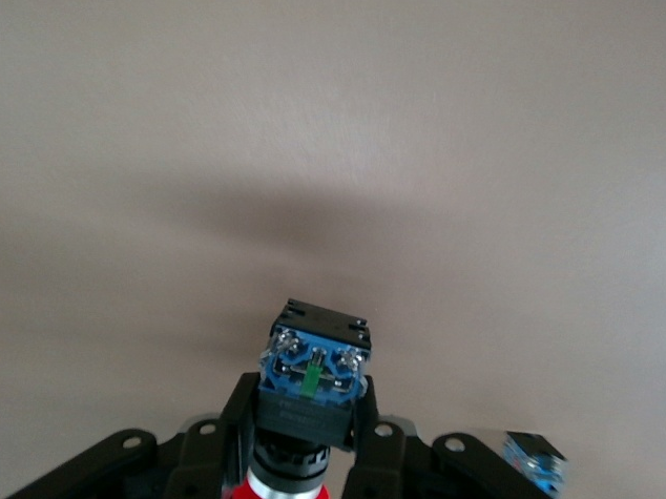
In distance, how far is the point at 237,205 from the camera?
0.27 metres

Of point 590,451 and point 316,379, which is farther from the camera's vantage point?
point 590,451

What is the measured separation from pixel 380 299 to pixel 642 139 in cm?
21.3

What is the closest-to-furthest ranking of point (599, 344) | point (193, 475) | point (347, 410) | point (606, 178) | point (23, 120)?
1. point (193, 475)
2. point (347, 410)
3. point (23, 120)
4. point (606, 178)
5. point (599, 344)

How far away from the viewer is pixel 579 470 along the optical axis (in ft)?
1.08

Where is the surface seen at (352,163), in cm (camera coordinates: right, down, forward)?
(1.3, -5.7, 27.0)

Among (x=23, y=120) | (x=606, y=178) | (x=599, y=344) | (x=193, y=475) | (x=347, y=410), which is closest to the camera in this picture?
(x=193, y=475)

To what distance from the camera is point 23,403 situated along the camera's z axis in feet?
0.95

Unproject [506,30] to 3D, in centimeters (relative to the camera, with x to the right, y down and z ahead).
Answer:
(11.2, -14.1, 26.0)

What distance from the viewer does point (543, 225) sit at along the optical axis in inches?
11.27

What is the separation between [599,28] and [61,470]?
0.35 metres

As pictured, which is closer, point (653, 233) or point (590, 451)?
point (653, 233)

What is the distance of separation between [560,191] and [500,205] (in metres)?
0.04

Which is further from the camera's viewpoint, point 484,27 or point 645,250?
point 645,250

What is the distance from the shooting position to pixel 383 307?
0.29 metres

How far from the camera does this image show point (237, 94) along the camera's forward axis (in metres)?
0.26

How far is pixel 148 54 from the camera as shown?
0.25 metres

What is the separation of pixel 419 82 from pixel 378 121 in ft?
0.12

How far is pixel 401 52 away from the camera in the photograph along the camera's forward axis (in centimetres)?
25.9

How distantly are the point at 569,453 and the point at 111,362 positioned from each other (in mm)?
362

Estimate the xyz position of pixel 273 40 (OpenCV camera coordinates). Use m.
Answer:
(-0.037, -0.131, 0.253)

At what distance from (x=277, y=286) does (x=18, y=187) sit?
0.18 meters

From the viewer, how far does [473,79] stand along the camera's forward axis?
0.26m
